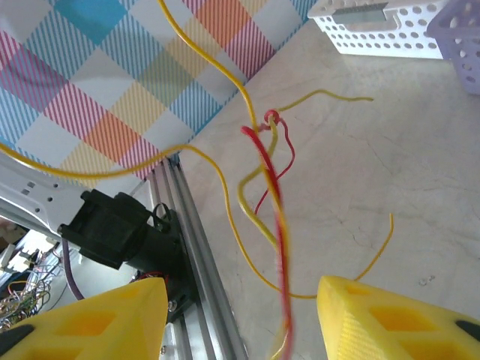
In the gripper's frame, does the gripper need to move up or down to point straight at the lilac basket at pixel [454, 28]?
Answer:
You'd move up.
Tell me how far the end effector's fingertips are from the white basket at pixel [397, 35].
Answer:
13.9 inches away.
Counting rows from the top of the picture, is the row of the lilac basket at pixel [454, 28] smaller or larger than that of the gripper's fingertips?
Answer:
The row number is smaller for the lilac basket at pixel [454, 28].
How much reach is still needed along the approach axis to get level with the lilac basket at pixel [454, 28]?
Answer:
About 7.3 inches.
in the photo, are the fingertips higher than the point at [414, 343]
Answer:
Yes.
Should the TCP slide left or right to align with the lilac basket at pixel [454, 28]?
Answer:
That's right.
